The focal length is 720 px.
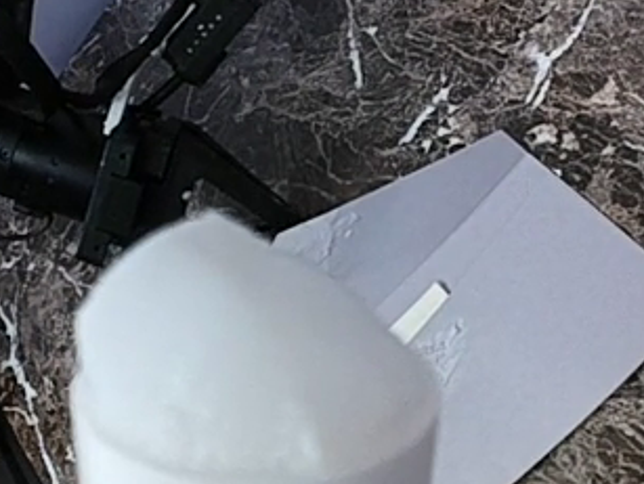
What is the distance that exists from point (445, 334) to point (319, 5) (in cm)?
25.2

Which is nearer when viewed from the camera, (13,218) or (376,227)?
(376,227)

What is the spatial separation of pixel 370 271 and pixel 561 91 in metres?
0.128

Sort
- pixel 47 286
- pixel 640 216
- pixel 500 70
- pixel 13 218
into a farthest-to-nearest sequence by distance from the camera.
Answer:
pixel 13 218 → pixel 47 286 → pixel 500 70 → pixel 640 216

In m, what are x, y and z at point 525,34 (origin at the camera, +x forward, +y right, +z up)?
(0.354, 0.108, 0.105)

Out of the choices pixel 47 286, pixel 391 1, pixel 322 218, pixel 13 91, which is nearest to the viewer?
pixel 13 91

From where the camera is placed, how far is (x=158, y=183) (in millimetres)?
327

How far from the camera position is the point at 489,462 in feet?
0.919

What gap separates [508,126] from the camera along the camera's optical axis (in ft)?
1.114

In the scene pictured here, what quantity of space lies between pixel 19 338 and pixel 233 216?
0.239m

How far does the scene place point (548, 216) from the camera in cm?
30.9

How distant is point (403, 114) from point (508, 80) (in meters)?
0.061

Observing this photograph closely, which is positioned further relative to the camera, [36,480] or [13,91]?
[36,480]

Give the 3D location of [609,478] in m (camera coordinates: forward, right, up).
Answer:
(0.250, 0.109, -0.092)

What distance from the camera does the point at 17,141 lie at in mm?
318

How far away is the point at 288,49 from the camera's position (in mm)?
460

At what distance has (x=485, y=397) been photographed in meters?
0.293

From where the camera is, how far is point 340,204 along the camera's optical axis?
382mm

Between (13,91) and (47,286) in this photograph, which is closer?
(13,91)

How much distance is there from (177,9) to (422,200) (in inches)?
5.91

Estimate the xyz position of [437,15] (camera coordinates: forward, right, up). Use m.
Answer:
(0.395, 0.068, 0.128)

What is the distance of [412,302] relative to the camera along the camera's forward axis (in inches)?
13.05

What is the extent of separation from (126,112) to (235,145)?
132mm
